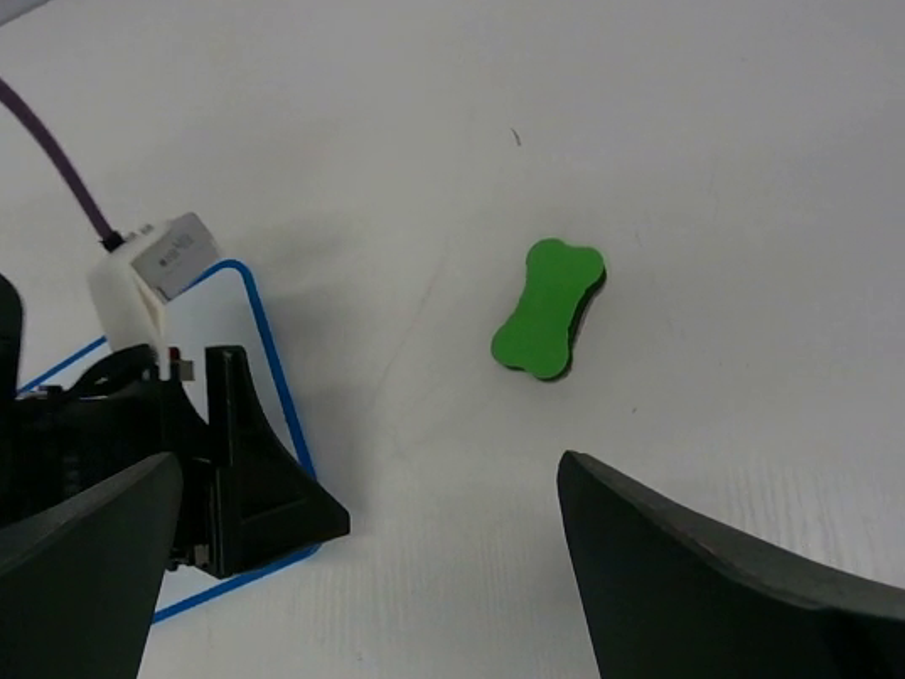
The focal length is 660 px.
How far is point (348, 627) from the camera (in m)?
0.362
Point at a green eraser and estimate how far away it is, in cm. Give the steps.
Pixel: (567, 275)
Endpoints: (524, 370), (575, 247)
Apparent span = sqrt((575 - 524)^2 + (370 - 247)^2) = 133 px
Actual span: about 7.0 cm
Depth = focal length * actual span / apparent span = 660 * 7.0 / 133 = 34.7 cm
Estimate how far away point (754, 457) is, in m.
0.297
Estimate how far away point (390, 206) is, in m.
0.408
